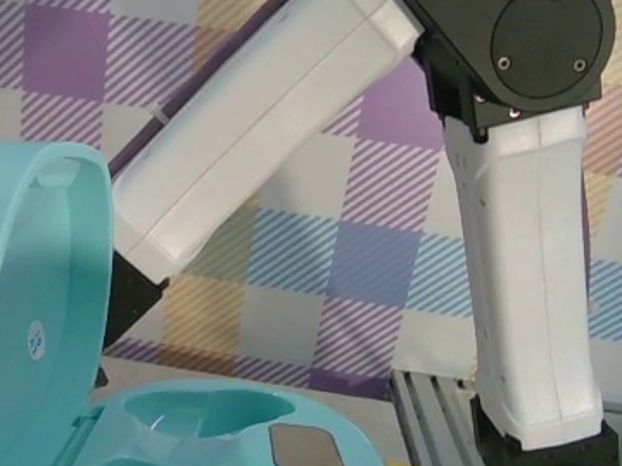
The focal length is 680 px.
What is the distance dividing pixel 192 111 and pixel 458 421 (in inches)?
19.55

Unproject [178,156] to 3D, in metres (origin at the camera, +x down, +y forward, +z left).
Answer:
(-0.037, 0.323, 0.064)

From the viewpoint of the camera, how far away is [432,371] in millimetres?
791

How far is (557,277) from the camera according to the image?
1.237 ft

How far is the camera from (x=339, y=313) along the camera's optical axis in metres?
0.766

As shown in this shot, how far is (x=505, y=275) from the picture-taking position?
0.372 m

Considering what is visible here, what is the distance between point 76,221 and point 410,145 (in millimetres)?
648

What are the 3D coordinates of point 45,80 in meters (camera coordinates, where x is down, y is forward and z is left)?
(-0.161, 0.682, 0.276)

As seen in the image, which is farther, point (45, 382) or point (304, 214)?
point (304, 214)

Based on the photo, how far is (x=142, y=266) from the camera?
33.0 cm

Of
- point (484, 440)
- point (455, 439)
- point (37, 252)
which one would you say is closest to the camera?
point (37, 252)

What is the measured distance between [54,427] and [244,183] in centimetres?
26.0

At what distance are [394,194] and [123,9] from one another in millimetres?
335

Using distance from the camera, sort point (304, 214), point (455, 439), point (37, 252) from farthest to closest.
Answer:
1. point (304, 214)
2. point (455, 439)
3. point (37, 252)

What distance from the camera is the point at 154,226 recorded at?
328mm

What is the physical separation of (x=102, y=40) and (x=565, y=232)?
0.499 meters

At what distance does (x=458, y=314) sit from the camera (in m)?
0.772

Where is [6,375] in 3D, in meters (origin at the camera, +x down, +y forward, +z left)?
(0.015, 0.067, 0.032)

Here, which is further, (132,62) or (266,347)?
(266,347)

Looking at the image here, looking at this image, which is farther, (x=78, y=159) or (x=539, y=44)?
(x=539, y=44)

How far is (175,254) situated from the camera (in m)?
0.334

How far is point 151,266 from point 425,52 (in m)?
0.179

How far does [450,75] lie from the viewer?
35.0 centimetres
